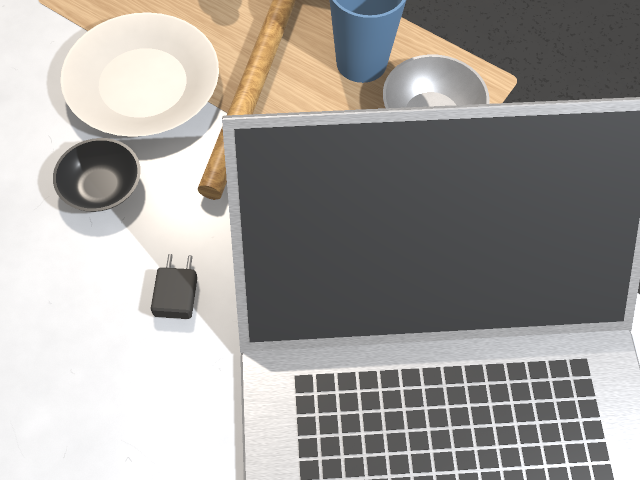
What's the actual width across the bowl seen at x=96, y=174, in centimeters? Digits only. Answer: 8.3
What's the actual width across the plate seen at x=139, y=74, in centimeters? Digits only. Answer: 16.4
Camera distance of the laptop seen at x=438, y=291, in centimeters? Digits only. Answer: 77.7
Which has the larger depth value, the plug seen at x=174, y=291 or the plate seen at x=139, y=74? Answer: plate
